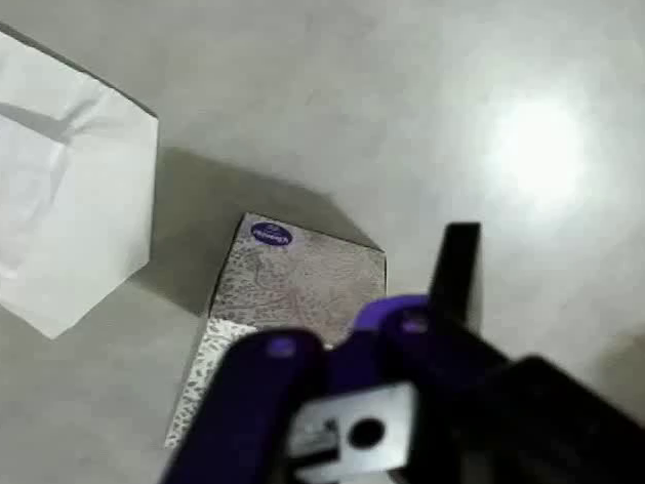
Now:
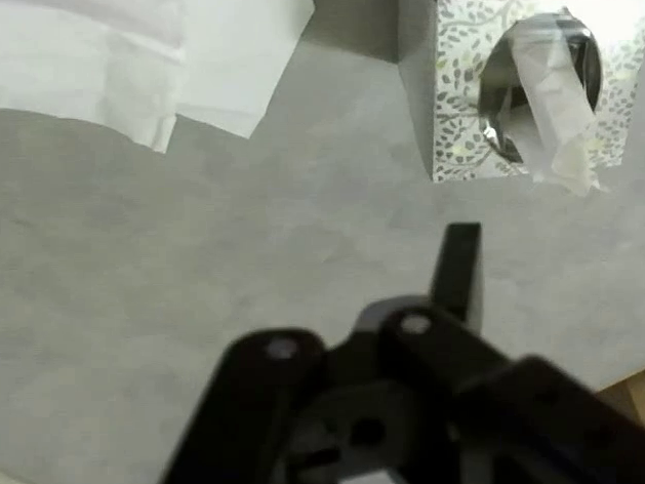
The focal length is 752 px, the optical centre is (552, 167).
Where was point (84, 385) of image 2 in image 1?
out of view
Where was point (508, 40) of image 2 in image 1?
hidden
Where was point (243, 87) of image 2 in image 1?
[63, 302]
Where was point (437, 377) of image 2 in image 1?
on the gripper
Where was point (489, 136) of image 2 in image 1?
hidden
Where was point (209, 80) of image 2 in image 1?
[36, 289]
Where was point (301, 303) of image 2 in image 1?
out of view
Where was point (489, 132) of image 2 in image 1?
hidden
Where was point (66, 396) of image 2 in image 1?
out of view
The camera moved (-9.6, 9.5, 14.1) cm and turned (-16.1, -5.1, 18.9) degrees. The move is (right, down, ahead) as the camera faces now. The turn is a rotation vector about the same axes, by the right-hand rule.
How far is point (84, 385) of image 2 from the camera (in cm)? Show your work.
Same point in image 1: out of view, so can't triangulate
Depth by eye ≈ 61.2 cm
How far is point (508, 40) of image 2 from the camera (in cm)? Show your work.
Same point in image 1: hidden, so can't triangulate
Depth by eye ≈ 37.1 cm
